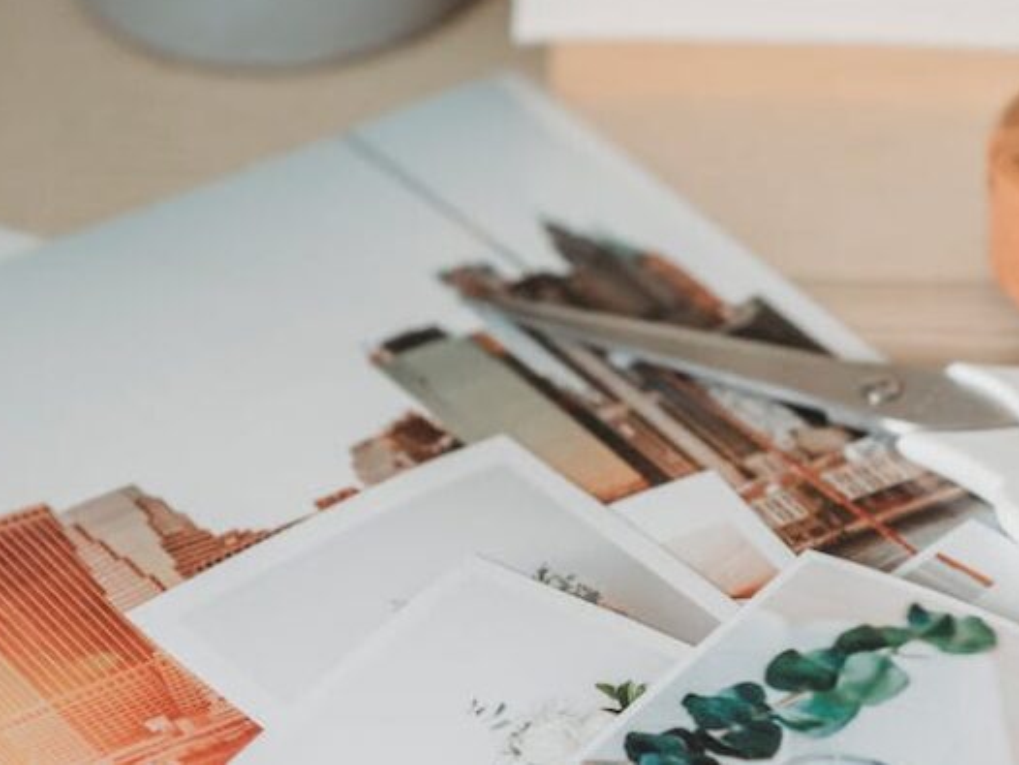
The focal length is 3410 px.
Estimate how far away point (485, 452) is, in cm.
72.9
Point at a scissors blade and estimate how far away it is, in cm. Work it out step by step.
Position in the image: (777, 368)
Endpoints: (483, 299), (1018, 423)
Size in the image = √((1018 − 483)² + (423 − 299)²) = 549 px
Physical size ≈ 11.9 cm
Depth = focal length × physical size / size in the image = 3410 × 11.9 / 549 = 73.9 cm
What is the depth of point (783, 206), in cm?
81.2
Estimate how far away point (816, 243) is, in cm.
79.8
